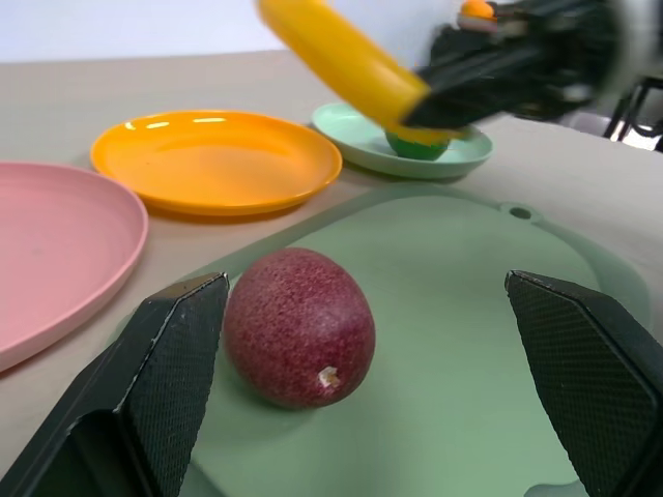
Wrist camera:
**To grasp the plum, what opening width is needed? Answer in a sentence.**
It measures about 2.4 inches.

